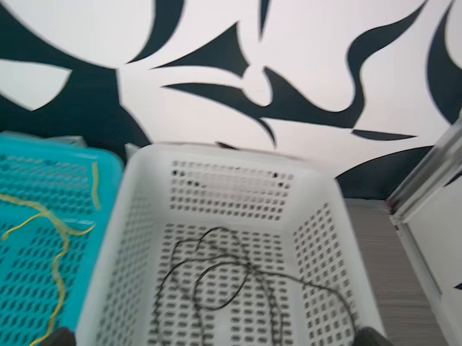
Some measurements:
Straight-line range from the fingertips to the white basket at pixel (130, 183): 0.255 m.
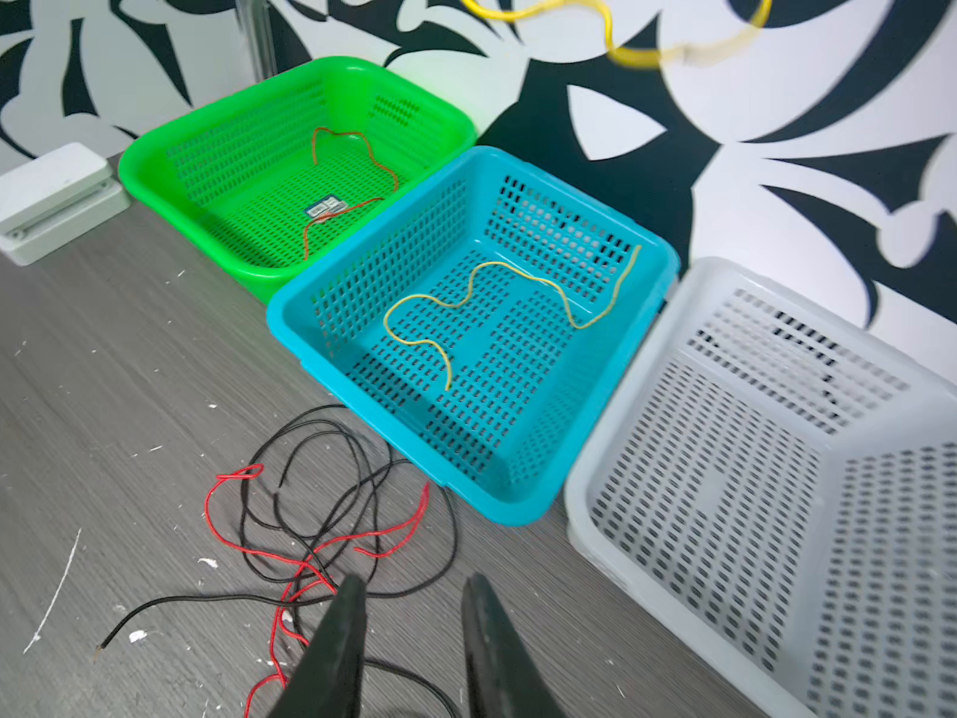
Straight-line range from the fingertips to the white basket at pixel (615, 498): 0.344 m.
